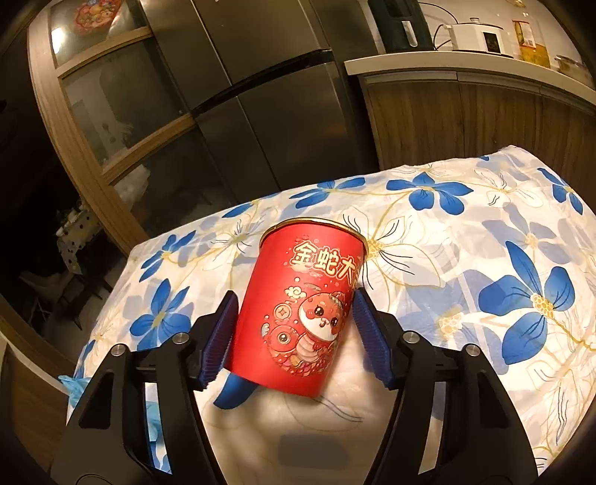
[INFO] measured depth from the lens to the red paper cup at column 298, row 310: 9.4 centimetres
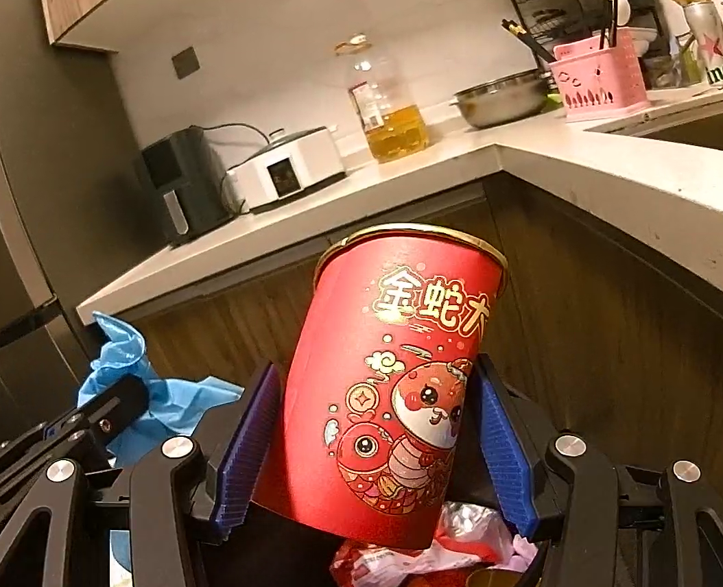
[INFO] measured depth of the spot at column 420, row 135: 96.4 centimetres
